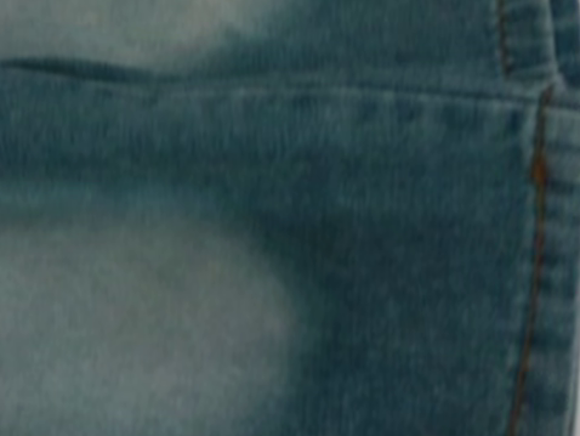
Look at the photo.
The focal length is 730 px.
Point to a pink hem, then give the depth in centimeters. I can't tell, because I don't see any pink hem.
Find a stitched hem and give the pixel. (553, 310)
